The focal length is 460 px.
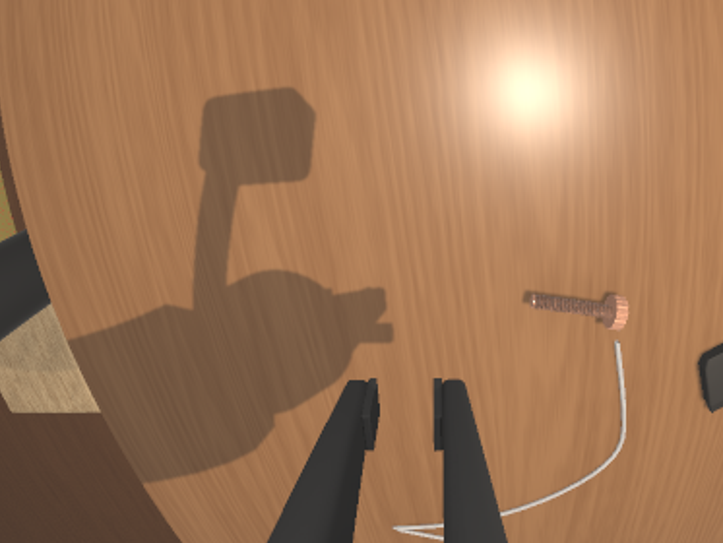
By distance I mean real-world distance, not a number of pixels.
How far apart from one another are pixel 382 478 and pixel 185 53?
11.32 inches

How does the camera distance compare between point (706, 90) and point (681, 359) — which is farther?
point (681, 359)

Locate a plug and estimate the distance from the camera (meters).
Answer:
(720,375), 0.219 meters

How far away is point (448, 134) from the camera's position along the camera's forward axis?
21.0cm

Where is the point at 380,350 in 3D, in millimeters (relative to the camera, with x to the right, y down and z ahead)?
(11, 44, 255)

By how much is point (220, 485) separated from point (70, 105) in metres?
0.28

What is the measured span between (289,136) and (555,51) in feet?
0.44

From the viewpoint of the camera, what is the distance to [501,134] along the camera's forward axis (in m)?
0.21

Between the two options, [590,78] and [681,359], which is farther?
[681,359]

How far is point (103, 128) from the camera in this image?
0.23 metres

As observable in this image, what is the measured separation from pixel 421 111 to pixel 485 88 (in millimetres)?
32

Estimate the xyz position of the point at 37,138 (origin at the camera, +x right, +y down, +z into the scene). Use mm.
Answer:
(-210, -88, 237)

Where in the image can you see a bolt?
(607, 311)

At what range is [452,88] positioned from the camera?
202 millimetres

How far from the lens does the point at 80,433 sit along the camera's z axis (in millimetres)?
1668

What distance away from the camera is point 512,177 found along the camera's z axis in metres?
0.21

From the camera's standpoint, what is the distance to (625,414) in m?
0.25

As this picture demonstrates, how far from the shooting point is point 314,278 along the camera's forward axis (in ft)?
0.80
